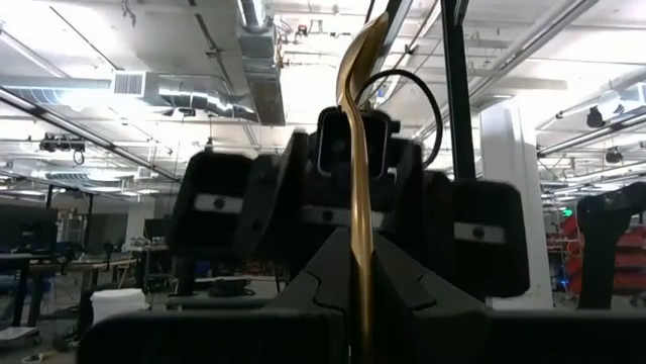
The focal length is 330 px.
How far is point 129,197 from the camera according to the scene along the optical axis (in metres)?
5.045

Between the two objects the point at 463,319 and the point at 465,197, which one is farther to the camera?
the point at 465,197

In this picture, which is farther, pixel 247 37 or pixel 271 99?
pixel 271 99

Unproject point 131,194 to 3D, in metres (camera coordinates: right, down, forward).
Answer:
(-3.030, 0.150, 5.064)

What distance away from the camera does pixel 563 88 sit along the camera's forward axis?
366.6 centimetres

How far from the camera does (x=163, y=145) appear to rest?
16.417 ft

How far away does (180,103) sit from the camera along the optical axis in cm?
358.5

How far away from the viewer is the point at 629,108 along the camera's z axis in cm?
340.9

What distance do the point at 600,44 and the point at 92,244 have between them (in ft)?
21.026

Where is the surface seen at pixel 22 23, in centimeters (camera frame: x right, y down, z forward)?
(-264.6, -140.5, 283.2)

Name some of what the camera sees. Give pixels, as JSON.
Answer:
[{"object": "spoon", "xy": [355, 152]}]

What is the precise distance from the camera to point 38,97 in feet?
11.335

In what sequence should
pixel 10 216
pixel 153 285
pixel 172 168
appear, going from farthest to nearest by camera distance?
pixel 172 168
pixel 153 285
pixel 10 216

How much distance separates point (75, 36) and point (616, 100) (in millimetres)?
5543

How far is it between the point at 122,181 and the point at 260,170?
583.2 cm

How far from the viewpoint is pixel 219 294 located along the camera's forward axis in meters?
1.033

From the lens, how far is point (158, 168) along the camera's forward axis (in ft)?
17.246

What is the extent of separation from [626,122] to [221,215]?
5014 millimetres
